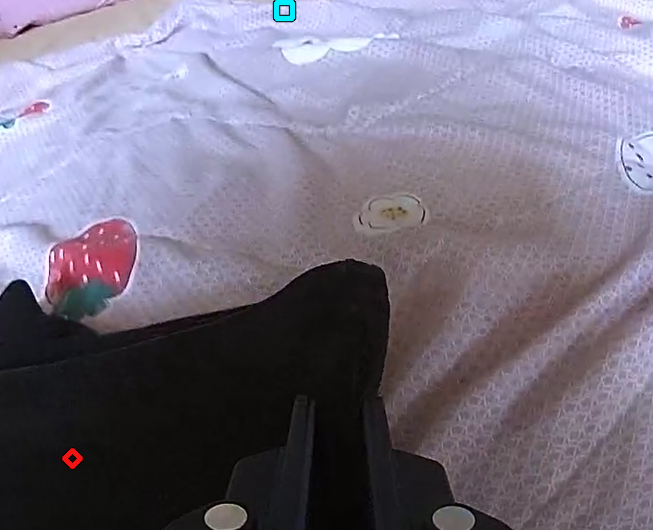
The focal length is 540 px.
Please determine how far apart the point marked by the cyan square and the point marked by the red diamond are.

Around 42.4 cm, point to point.

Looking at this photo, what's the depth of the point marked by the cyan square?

Its depth is about 45.0 cm.

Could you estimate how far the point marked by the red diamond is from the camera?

Depth: 14.6 cm.

